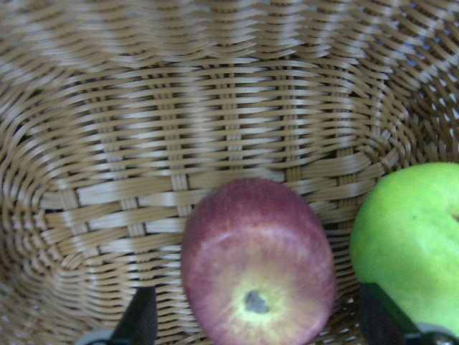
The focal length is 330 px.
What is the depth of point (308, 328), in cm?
14.4
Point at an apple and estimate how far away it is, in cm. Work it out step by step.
Location: (257, 267)
Edge pixels: (181, 261), (333, 261)
Size in pixels = 333 - 181 = 152 px
True size ≈ 6.7 cm
Depth = focal length × true size / size in pixels = 330 × 6.7 / 152 = 14.5 cm
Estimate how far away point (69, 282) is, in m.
0.20
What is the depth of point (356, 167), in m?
0.20
